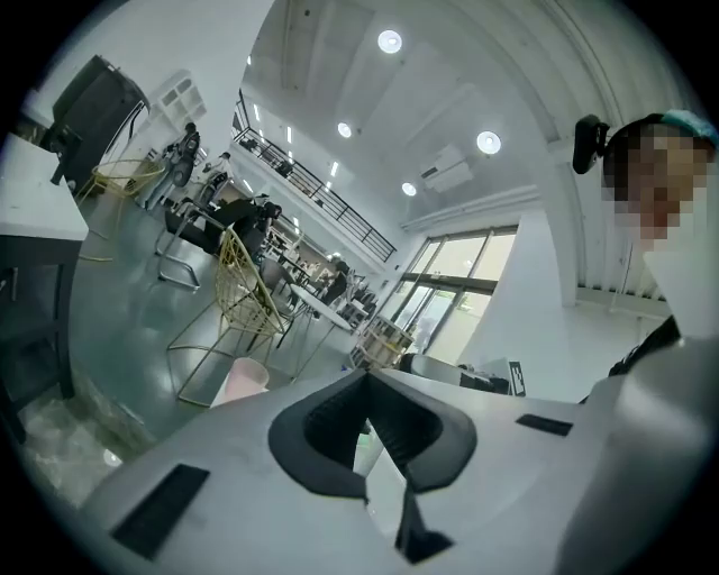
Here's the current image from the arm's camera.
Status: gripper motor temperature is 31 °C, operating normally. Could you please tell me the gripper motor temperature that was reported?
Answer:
31 °C.
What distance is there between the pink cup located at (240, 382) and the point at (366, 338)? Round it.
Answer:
249cm.
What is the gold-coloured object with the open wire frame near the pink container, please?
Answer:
A wire chair.
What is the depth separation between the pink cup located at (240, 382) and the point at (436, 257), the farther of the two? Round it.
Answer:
468cm.
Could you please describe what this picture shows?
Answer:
A tilted fisheye view past a gripper shows a bright, high-ceilinged indoor space with chairs, tables, several people, an upper railing and large windows.
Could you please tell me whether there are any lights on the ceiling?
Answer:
Yes, there are several round lights on the ceiling.
